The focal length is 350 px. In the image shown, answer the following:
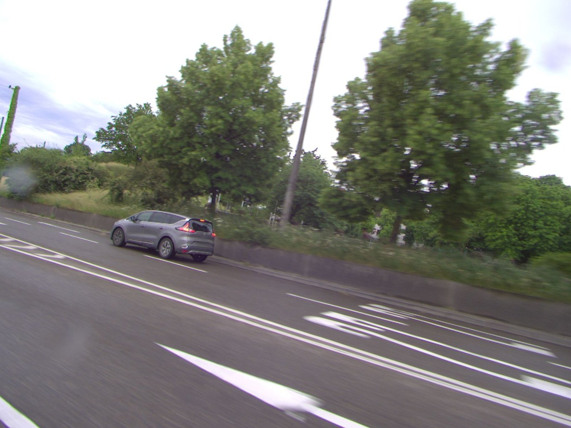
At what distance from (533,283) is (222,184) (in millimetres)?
12818

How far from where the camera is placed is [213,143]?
19.7 m

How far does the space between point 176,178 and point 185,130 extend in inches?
106

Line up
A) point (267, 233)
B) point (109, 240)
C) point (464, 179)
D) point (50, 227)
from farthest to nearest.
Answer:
1. point (50, 227)
2. point (109, 240)
3. point (267, 233)
4. point (464, 179)

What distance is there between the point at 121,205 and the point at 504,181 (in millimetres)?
20369

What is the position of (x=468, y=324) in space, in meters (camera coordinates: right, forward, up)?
(4.94, 9.58, -2.86)

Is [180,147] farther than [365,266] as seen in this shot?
Yes

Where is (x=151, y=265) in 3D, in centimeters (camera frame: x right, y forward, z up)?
(-387, 1004, -142)

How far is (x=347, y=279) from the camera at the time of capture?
12.5m

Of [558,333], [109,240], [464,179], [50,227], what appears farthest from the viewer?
[50,227]

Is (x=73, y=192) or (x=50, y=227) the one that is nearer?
(x=50, y=227)

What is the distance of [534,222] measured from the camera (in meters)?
58.6

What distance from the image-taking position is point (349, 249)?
13431 mm

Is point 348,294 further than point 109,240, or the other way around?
point 109,240

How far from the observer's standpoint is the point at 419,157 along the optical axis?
10826mm

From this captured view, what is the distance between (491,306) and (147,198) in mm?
17515

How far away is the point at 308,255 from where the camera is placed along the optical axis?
13451 millimetres

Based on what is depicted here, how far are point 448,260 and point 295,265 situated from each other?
5.33m

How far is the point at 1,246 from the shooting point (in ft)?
28.6

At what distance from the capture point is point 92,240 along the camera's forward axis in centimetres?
1445

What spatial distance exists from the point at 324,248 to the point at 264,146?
6596 millimetres

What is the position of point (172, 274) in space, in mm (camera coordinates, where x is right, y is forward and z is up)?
(-2961, 9076, -1512)

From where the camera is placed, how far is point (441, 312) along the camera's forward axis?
33.2ft
